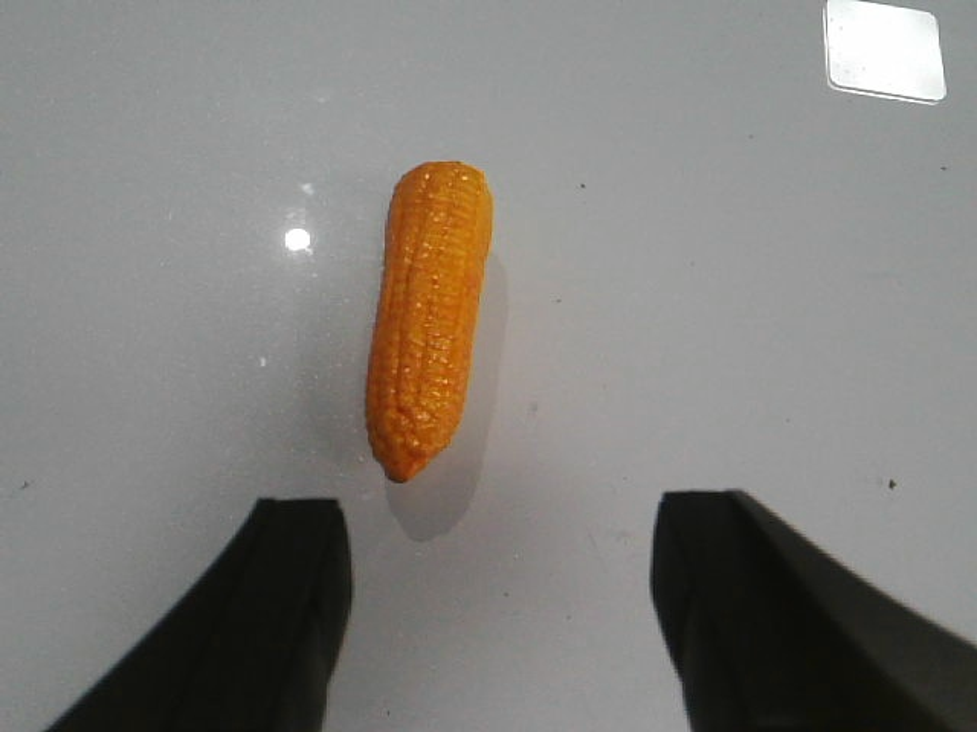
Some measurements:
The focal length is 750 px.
the corn_width (m): 0.040
the corn distance from lens (m): 0.283
the corn length estimate (m): 0.132
